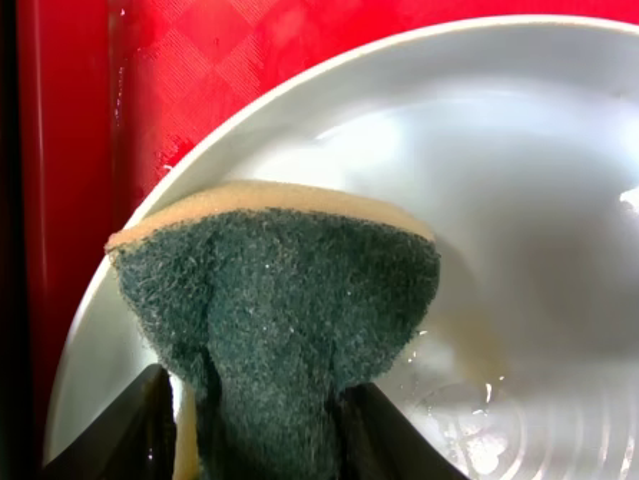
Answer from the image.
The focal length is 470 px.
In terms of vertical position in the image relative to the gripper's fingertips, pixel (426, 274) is further up.
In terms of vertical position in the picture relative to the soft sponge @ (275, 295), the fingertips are further down.
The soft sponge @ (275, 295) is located 2.4 cm from the end effector's fingertips.
